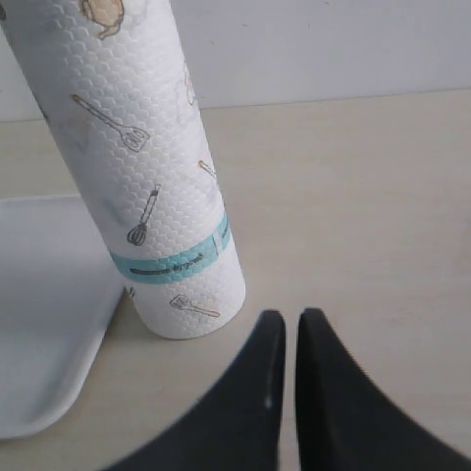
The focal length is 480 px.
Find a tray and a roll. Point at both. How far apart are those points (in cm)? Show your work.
Tray: at (53, 288), depth ~ 40.1 cm
Roll: at (103, 64), depth ~ 22.6 cm
Offset in the image plane ~ 17.1 cm
Depth offset = 40.1 - 22.6 = 17.5 cm
Total distance = sqrt(offset in the image plane**2 + depth offset**2) = sqrt(17.1**2 + 17.5**2) = 24.5 cm
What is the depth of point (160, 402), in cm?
30.5
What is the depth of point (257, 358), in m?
0.09
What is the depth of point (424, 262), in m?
0.39
